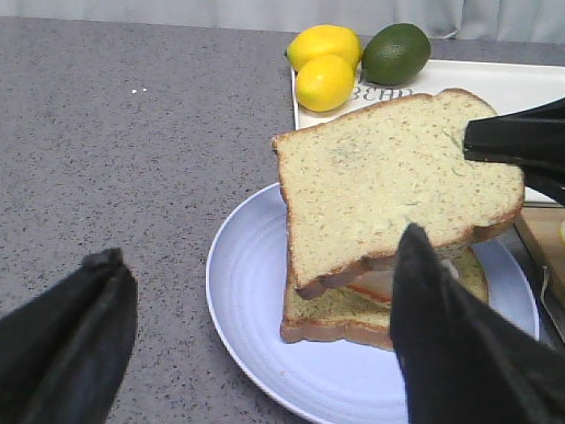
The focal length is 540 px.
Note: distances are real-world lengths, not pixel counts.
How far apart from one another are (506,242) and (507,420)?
413mm

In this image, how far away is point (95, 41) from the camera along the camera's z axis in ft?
2.217

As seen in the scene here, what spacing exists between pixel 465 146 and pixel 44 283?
30.2 cm

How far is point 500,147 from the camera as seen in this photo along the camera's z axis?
30.3 cm

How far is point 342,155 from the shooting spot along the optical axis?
13.23 inches

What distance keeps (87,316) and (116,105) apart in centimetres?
51.9

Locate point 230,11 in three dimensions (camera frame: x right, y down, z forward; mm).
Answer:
(-71, -274, 718)

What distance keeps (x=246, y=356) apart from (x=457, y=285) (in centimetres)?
26.2

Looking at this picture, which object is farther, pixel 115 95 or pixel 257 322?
pixel 115 95

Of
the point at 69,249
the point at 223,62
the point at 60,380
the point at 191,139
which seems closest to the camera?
the point at 60,380

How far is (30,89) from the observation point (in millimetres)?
580

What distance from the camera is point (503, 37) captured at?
2.504ft

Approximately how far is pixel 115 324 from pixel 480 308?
6.3 cm

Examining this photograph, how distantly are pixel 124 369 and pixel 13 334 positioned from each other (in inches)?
1.34

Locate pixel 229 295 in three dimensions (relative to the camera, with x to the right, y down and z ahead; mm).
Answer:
(-37, 57, 377)

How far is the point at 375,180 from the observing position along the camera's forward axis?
1.056 ft

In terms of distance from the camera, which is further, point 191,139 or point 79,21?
point 79,21

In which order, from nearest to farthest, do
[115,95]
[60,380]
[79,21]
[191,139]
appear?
1. [60,380]
2. [191,139]
3. [115,95]
4. [79,21]

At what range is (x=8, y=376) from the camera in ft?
0.229

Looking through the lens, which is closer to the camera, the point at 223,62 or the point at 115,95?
the point at 115,95

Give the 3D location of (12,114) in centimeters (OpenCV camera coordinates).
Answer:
(-27.5, -10.0, 54.2)

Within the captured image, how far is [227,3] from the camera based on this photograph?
710mm

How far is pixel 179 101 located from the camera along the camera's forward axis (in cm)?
58.4
